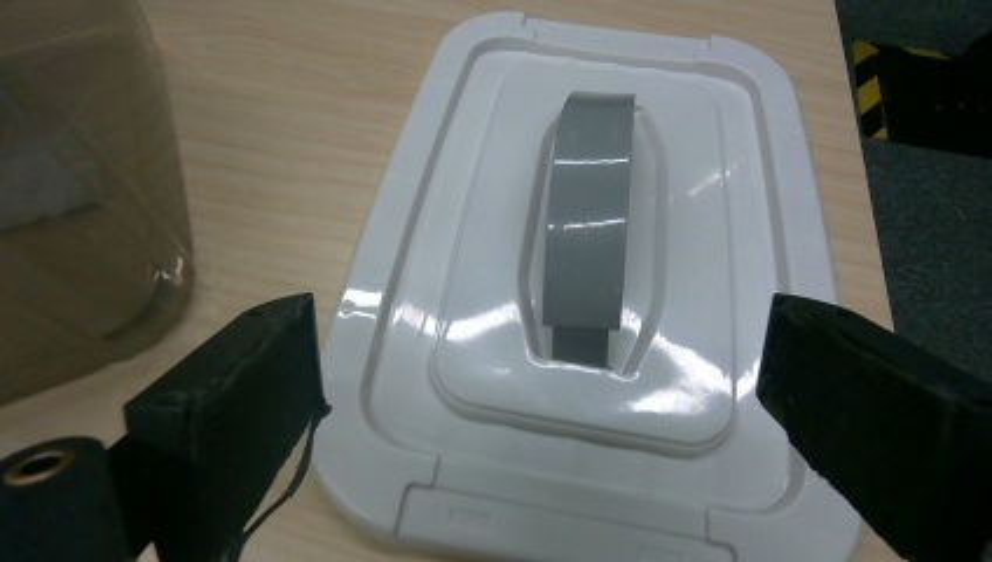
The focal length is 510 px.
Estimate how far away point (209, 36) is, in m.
0.263
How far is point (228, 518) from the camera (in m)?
0.065
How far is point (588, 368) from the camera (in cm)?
16.6
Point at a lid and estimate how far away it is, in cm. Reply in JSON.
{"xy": [469, 176], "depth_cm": 21.8}
